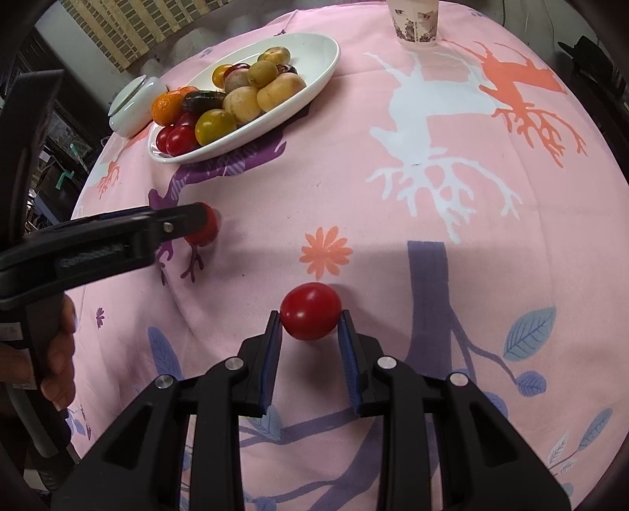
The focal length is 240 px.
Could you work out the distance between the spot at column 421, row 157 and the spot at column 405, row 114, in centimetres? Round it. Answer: 5 cm
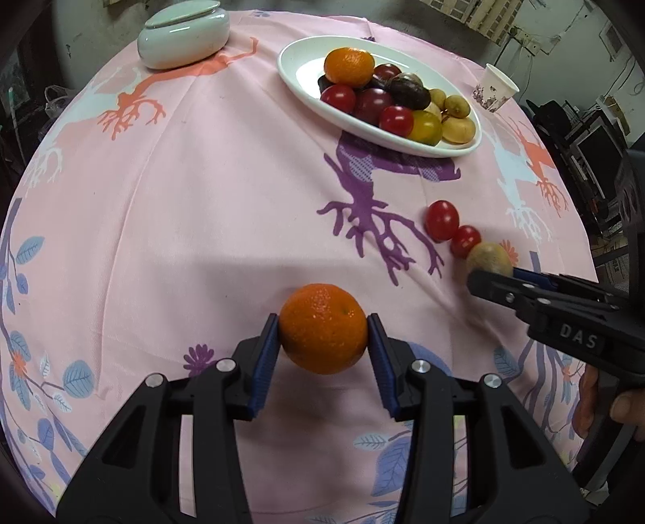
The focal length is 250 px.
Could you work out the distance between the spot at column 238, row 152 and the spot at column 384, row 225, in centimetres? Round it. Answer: 13 cm
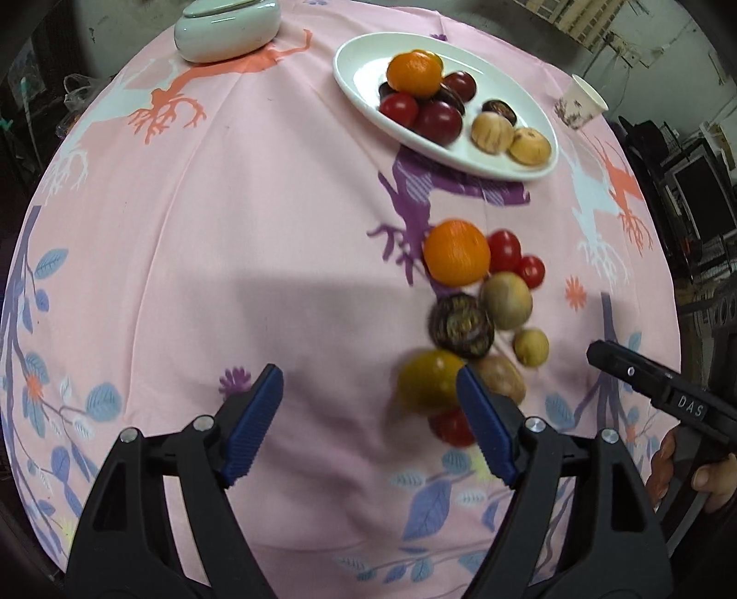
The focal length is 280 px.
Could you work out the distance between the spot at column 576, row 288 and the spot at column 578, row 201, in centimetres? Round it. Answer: 12 cm
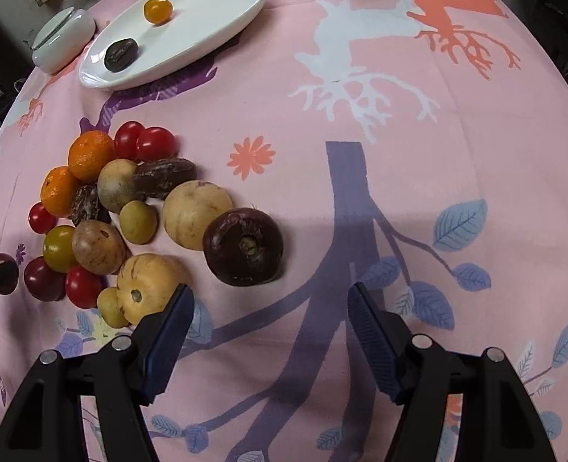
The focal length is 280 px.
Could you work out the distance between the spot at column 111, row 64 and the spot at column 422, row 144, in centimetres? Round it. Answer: 33 cm
